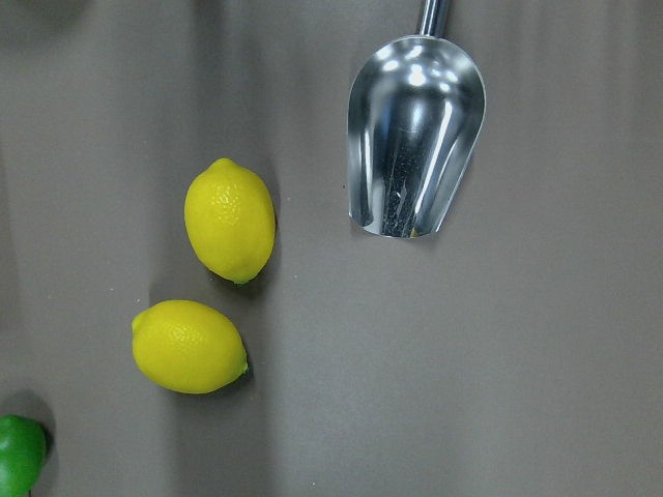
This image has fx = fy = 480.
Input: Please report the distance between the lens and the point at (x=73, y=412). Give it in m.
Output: ~0.424 m.
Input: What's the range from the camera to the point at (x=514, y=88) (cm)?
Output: ~37.7 cm.
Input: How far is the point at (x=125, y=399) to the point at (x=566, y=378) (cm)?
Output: ~38.0 cm.
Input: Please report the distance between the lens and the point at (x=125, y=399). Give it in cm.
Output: ~42.1 cm.
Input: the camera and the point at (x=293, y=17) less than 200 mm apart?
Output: No.
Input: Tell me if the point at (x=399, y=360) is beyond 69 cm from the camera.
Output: No.
